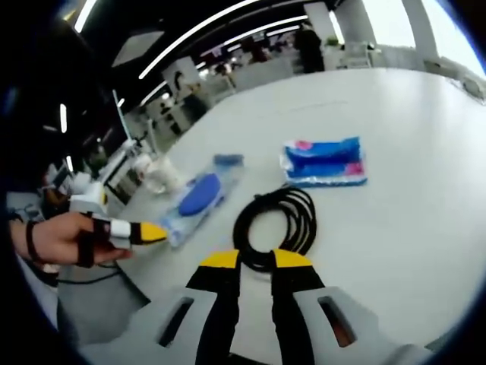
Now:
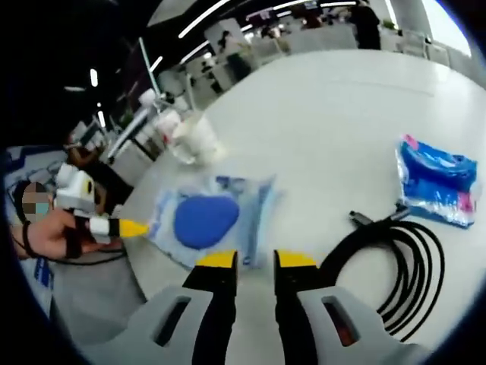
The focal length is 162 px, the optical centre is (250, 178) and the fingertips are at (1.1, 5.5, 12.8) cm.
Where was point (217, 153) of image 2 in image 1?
[178, 182]
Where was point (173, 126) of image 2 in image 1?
[146, 165]
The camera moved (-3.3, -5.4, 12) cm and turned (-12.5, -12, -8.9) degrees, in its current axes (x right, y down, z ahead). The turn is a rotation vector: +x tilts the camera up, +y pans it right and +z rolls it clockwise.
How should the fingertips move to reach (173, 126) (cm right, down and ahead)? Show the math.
In image 1: (146, 165)
Lens distortion: too large to triangulate
Depth ≈ 26.5 cm
Right of the camera ≈ -14.2 cm
Down from the camera ≈ -9.7 cm
From the fingertips = (right, down, depth) - fingertips = (-14.2, -9.7, 26.5) - (1.1, 5.5, 12.8) = (-15.3, -15.2, 13.7) cm
Between the fingers? no
